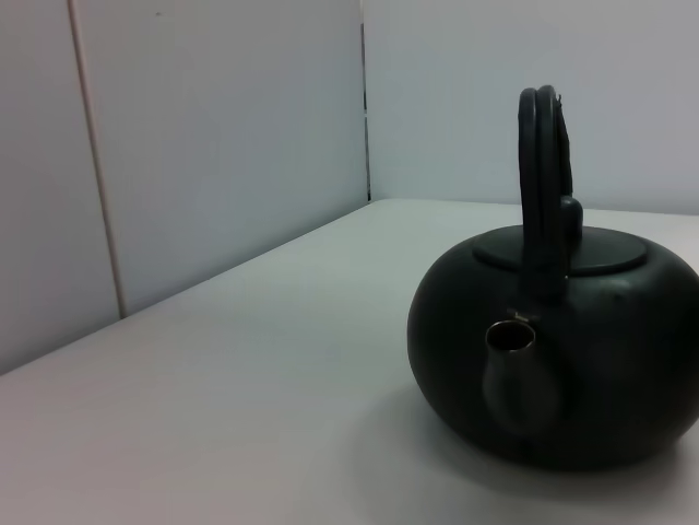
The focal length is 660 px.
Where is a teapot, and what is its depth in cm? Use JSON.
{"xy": [554, 325], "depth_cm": 24.9}
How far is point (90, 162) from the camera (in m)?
0.458
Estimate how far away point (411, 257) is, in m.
0.596
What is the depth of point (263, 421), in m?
0.340
